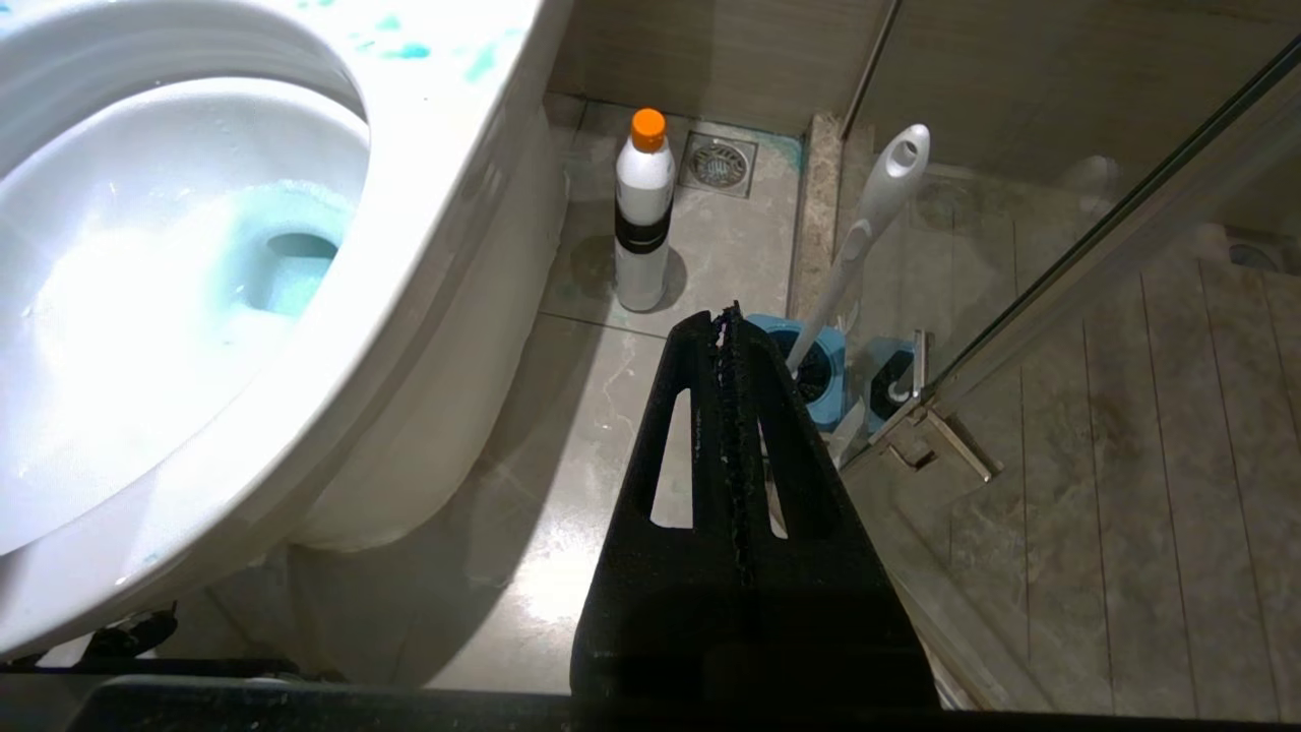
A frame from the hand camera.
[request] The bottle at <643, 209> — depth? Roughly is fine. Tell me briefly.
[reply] The depth of the bottle at <643, 209> is 64 cm.
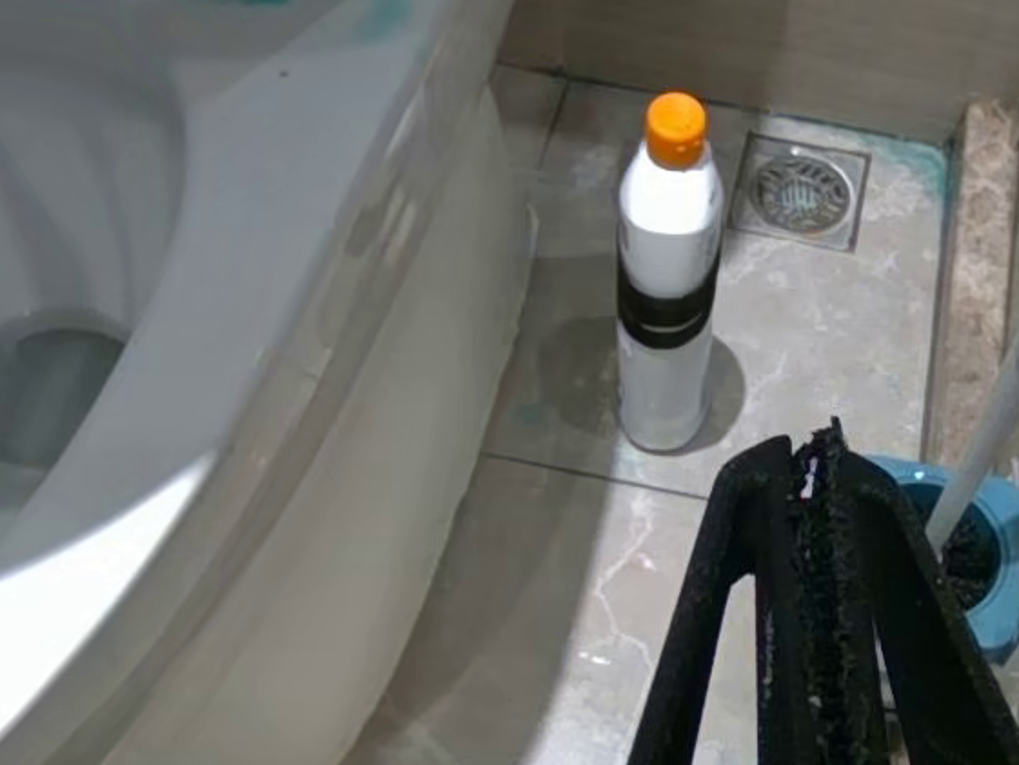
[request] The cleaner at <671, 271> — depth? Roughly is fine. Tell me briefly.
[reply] The depth of the cleaner at <671, 271> is 65 cm.
